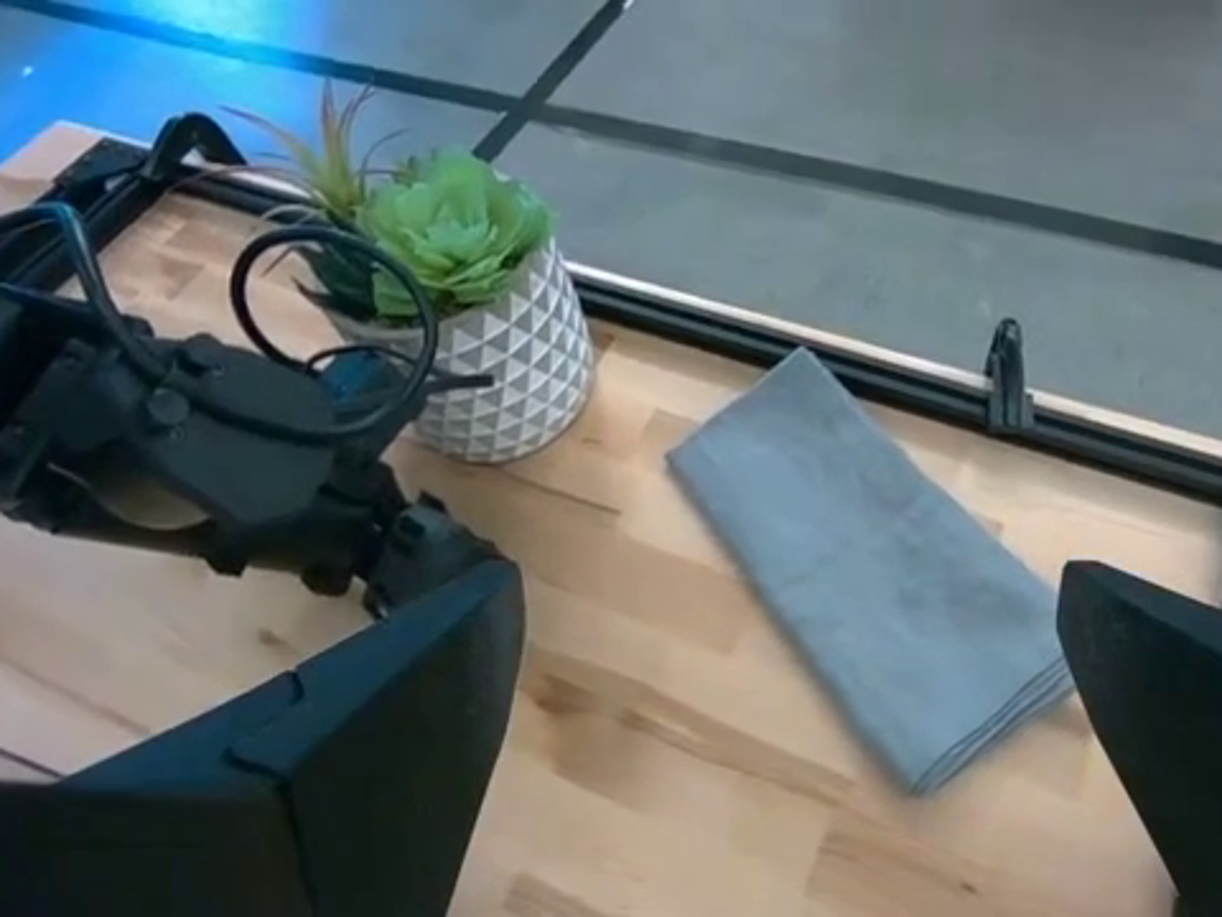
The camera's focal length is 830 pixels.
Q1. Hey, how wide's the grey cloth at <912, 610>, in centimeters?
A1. ~11.9 centimeters

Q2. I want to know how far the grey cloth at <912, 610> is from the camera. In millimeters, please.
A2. ~441 millimeters

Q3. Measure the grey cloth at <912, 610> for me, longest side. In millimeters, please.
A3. ~236 millimeters

